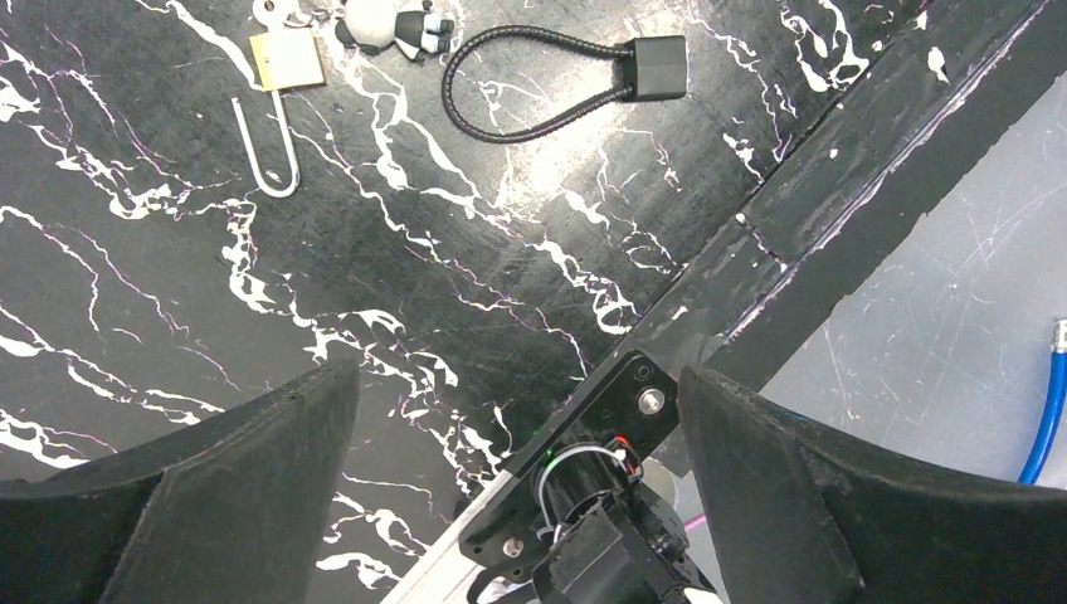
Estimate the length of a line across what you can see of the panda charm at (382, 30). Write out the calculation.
True size ≈ 6.0 cm
Edges: (335, 30), (452, 30)
Size in pixels = 452 - 335 = 117 px
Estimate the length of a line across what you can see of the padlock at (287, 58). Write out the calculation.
True size ≈ 3.0 cm
Edges: (257, 66), (317, 51)
Size in pixels = √((317 - 257)² + (66 - 51)²) = 62 px
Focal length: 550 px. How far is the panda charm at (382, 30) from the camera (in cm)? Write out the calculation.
Depth = focal length · true size / size in pixels = 550 · 6.0 / 117 = 28.2 cm
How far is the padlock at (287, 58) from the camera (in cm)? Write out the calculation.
Depth = focal length · true size / size in pixels = 550 · 3.0 / 62 = 26.6 cm
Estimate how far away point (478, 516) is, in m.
0.401
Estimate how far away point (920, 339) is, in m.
0.437
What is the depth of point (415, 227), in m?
0.321
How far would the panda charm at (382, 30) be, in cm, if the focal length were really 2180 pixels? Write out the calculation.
Depth = focal length · true size / size in pixels = 2180 · 6.0 / 117 = 111.8 cm
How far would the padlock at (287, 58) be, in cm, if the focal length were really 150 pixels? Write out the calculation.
Depth = focal length · true size / size in pixels = 150 · 3.0 / 62 = 7.3 cm
